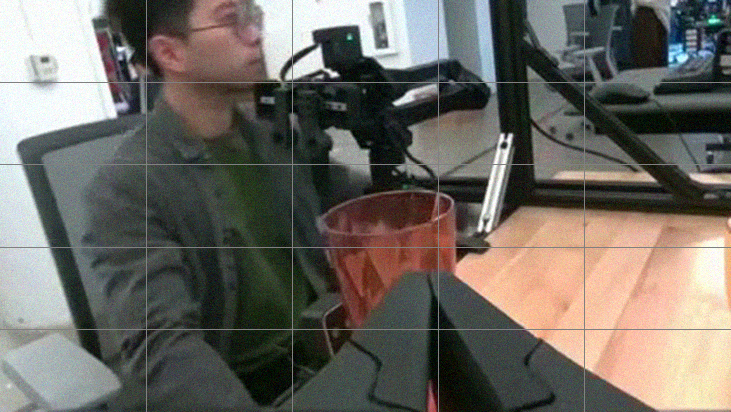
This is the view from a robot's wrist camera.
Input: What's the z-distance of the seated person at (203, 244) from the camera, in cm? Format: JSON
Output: {"result_cm": 71.0}
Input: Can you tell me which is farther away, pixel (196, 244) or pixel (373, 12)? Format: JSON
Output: {"result": "pixel (373, 12)"}
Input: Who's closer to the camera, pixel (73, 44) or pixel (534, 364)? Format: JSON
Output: {"result": "pixel (534, 364)"}
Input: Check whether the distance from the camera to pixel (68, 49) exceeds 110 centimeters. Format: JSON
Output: {"result": true}
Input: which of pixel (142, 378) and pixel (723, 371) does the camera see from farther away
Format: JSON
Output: {"result": "pixel (142, 378)"}
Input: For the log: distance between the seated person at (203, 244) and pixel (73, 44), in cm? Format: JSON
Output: {"result_cm": 206.0}
